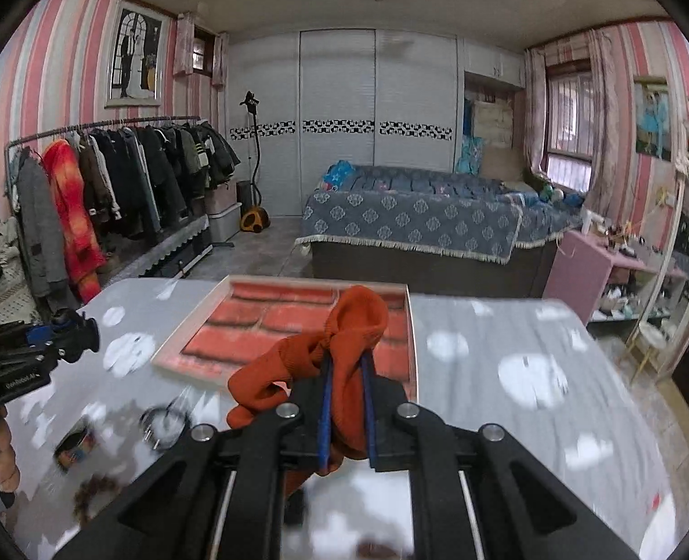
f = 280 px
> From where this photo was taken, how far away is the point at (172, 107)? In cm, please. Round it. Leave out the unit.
199
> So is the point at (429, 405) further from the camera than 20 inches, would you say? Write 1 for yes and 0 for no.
0
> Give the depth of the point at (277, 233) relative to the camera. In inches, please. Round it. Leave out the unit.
120
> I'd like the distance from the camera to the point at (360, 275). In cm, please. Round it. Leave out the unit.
170
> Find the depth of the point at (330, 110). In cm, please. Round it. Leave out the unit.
294
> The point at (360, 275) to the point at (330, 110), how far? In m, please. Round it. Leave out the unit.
2.39
